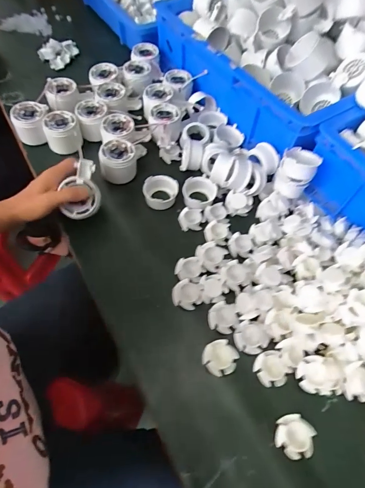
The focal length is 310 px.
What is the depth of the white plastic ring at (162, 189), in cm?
50.0
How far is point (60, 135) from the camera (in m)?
0.510
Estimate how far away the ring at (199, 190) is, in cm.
50.1
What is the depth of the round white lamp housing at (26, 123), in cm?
53.8
